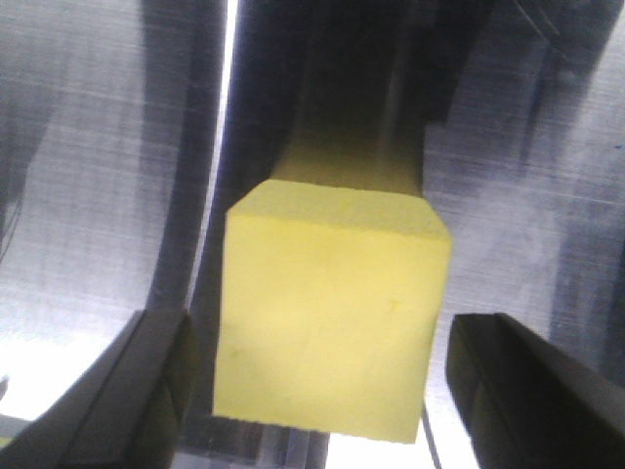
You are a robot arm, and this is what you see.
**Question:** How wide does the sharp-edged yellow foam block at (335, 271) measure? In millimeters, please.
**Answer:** The sharp-edged yellow foam block at (335, 271): about 53 mm.

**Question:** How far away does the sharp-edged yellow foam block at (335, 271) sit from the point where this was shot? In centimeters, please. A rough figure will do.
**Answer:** I'd estimate 11 cm.

